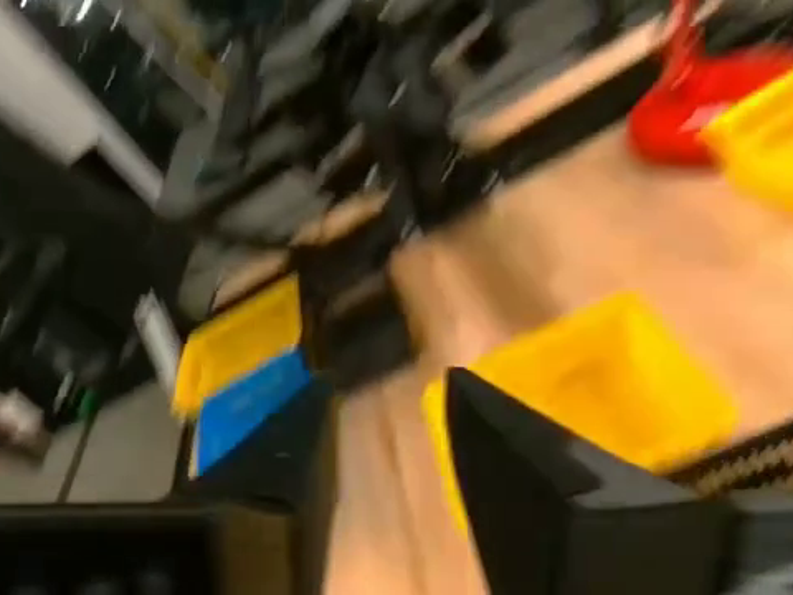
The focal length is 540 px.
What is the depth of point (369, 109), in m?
0.41
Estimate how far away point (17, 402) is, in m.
0.74
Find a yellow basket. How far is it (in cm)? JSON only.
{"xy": [597, 371], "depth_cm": 38.1}
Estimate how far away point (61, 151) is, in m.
3.28
